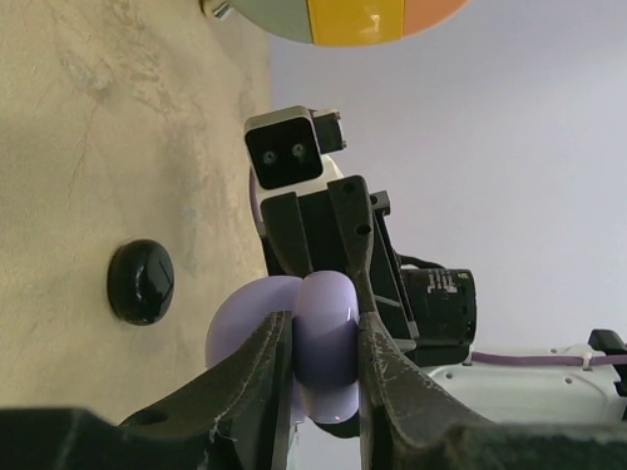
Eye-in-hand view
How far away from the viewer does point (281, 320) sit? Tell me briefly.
13.3 centimetres or so.

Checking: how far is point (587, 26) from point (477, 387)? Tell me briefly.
roughly 63.5 centimetres

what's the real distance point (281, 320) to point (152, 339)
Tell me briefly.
That's roughly 21.4 centimetres.

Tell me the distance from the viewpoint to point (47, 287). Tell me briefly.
About 22.1 centimetres.

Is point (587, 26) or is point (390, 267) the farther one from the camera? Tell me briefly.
Point (587, 26) lies farther out.

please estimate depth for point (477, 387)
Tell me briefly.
It's 36.0 centimetres away.

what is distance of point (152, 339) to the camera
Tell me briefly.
Somewhere near 32.1 centimetres.

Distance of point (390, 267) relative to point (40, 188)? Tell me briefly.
Roughly 17.2 centimetres in a straight line.

